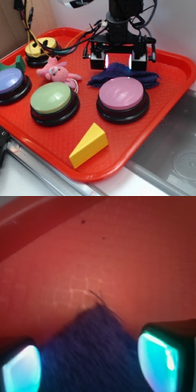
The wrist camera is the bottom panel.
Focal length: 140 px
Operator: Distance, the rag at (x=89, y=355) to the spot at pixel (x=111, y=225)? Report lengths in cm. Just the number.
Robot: 10.3
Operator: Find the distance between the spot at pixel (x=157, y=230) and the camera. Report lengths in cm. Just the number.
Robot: 11.6
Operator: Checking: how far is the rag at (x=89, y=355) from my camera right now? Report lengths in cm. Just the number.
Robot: 9.3
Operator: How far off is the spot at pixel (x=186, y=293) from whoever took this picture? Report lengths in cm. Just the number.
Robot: 11.1
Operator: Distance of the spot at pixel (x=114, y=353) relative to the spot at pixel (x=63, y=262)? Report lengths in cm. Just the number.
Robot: 7.7
